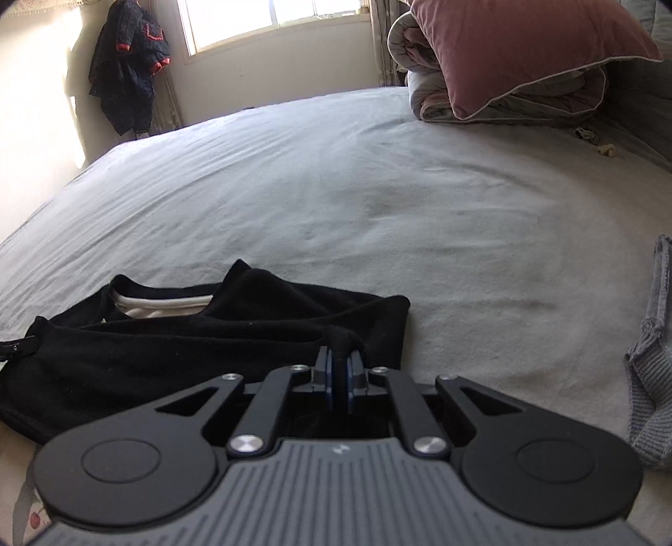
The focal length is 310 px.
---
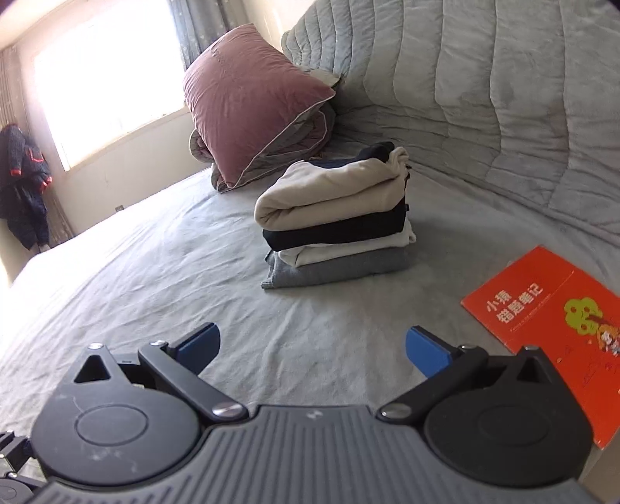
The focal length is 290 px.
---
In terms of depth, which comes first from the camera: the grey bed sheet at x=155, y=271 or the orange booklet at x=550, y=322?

the orange booklet

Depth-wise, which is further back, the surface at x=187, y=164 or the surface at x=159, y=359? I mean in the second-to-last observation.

the surface at x=187, y=164

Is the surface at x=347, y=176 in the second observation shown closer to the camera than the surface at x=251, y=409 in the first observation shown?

no

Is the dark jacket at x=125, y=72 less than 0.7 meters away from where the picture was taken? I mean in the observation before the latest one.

no

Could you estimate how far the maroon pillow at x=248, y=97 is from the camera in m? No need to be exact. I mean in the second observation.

0.62 meters

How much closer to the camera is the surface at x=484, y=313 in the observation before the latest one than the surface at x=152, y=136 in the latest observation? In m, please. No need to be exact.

1.84 meters

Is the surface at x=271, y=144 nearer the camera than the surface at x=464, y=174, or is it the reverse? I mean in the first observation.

the surface at x=464, y=174

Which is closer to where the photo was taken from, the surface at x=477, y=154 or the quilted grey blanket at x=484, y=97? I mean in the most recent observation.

the quilted grey blanket at x=484, y=97

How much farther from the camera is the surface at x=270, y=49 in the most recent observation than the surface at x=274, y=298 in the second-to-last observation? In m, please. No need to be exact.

0.43 meters

